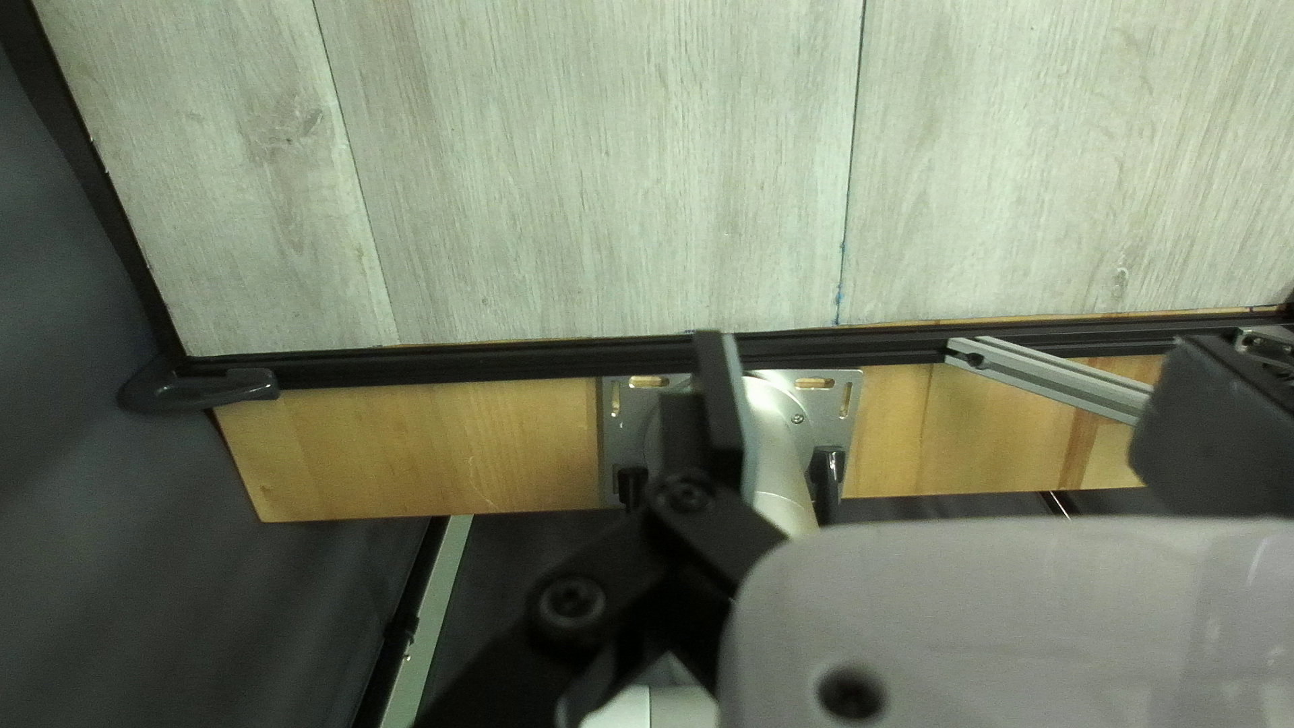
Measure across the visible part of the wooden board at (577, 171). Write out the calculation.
Actual span ≈ 30.4 cm
Opposite edges: (359, 171), (847, 171)
Span in the image = 847 − 359 = 488 px
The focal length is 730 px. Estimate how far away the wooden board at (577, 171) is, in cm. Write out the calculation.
Depth = focal length × actual span / span in the image = 730 × 30.4 / 488 = 45.5 cm
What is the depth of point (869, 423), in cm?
54.4
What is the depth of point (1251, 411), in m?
0.12
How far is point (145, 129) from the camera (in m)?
0.44
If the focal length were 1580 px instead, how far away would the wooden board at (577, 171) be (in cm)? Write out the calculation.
Depth = focal length × actual span / span in the image = 1580 × 30.4 / 488 = 98.4 cm
